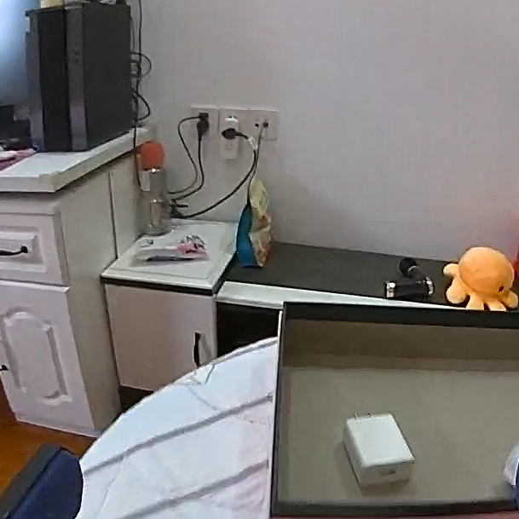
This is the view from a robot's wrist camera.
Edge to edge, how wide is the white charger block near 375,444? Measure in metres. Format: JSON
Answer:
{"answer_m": 0.044}
